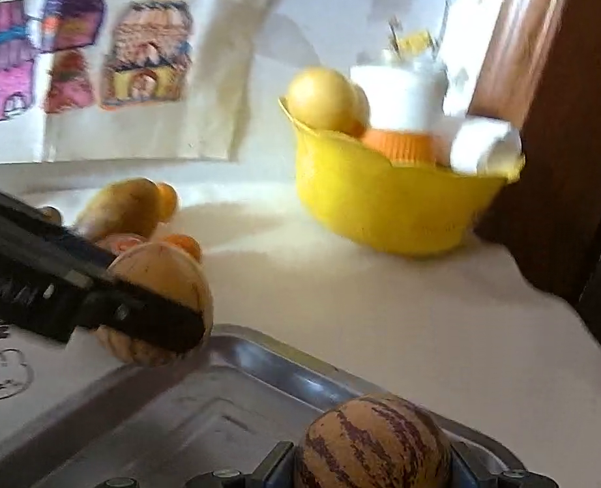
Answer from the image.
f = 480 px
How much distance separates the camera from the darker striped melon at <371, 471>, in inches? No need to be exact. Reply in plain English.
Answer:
Around 4 inches.
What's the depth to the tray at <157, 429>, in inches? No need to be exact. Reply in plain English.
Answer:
I'd say 8 inches.
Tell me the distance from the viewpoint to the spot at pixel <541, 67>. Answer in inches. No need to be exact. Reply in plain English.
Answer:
I'd say 16 inches.
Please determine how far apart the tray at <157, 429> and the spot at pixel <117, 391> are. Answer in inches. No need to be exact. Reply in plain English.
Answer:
The distance is about 1 inch.
